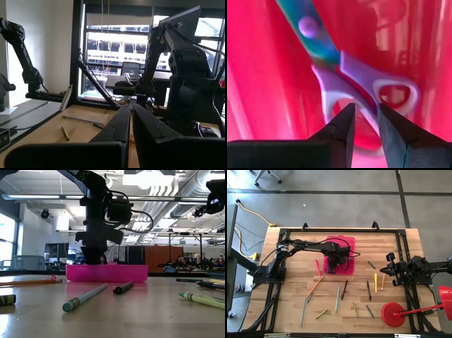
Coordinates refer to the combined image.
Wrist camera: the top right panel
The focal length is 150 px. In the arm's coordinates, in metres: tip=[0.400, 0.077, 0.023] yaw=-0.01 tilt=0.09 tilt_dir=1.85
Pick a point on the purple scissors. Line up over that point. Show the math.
Purple scissors: at (365, 101)
Going straight down, the gripper lands at: (368, 107)
Gap right in the image ≈ -0.002 m
Gap up in the image ≈ 0.003 m
Image right, in the arm's axes = (cos(yaw), sin(yaw)) = (cos(-0.01), sin(-0.01)) = (1.000, -0.010)
Image up, in the arm's axes = (-sin(yaw), cos(yaw)) = (0.010, 1.000)
Move = gap right * image right + gap up * image up = -0.002 * (1.000, -0.010) + 0.003 * (0.010, 1.000) = (-0.002, 0.003) m
Goal = tip + move = (0.400, 0.077) + (-0.002, 0.003) = (0.398, 0.080) m
Length of the move = sqrt((-0.002)^2 + 0.003^2) = 0.004 m
Already lined up (within 0.02 m)? 0.004 < 0.02, so yes
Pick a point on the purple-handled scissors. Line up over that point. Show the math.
Purple-handled scissors: at (341, 64)
Going straight down, the gripper lands at: (368, 107)
Gap right in the image ≈ -0.020 m
Gap up in the image ≈ 0.032 m
Image right, in the arm's axes = (cos(yaw), sin(yaw)) = (cos(-0.01), sin(-0.01)) = (1.000, -0.010)
Image up, in the arm's axes = (-sin(yaw), cos(yaw)) = (0.010, 1.000)
Move = gap right * image right + gap up * image up = -0.020 * (1.000, -0.010) + 0.032 * (0.010, 1.000) = (-0.020, 0.032) m
Goal = tip + move = (0.400, 0.077) + (-0.020, 0.032) = (0.380, 0.109) m
Length of the move = sqrt((-0.020)^2 + 0.032^2) = 0.038 m
Already lined up (within 0.02 m)? 0.038 >= 0.02, so no
